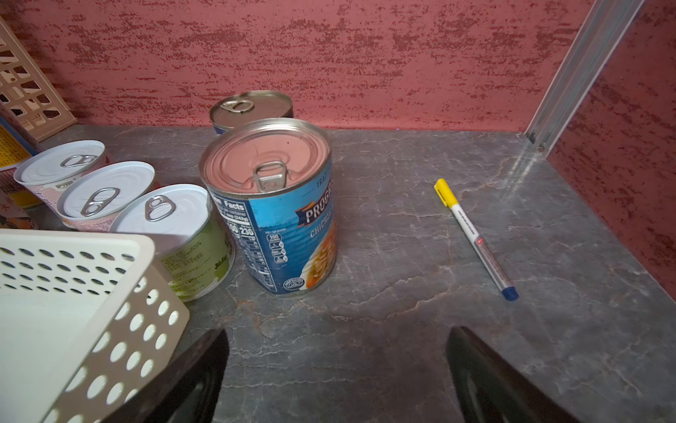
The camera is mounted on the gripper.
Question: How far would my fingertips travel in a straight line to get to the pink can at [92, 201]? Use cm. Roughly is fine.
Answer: about 25 cm

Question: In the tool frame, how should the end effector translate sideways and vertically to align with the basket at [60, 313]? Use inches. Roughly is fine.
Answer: left: 9 in; down: 3 in

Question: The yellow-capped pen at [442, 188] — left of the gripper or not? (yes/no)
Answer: no

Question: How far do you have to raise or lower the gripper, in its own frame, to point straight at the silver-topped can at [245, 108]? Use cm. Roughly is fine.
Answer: up: 7 cm

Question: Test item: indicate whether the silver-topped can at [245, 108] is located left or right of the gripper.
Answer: left

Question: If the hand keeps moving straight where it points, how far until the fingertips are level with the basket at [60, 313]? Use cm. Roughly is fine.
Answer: about 8 cm

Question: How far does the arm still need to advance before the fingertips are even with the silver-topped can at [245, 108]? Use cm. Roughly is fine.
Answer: about 17 cm

